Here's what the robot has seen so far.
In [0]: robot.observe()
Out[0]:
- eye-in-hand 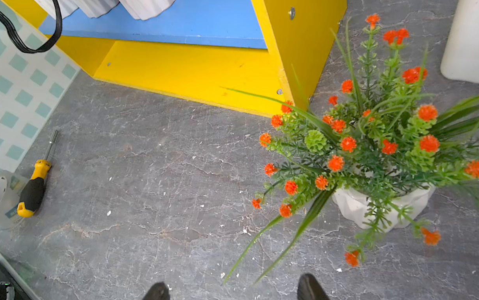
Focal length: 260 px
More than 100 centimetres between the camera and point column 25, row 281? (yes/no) No
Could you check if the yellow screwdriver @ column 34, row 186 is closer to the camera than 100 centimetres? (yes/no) Yes
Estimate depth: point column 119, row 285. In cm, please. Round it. 36
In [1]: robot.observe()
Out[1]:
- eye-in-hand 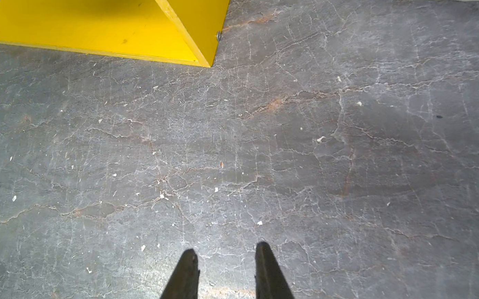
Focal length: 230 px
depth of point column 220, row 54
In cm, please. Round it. 27
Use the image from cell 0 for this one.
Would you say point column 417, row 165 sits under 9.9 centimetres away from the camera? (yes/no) No
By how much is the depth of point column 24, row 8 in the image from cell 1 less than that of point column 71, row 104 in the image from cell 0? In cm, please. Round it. 23
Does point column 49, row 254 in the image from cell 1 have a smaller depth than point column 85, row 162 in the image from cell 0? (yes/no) Yes
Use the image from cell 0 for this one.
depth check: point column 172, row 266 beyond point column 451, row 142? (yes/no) Yes
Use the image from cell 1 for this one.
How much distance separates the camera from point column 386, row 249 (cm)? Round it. 20
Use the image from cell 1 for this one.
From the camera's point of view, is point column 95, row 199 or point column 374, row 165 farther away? point column 95, row 199
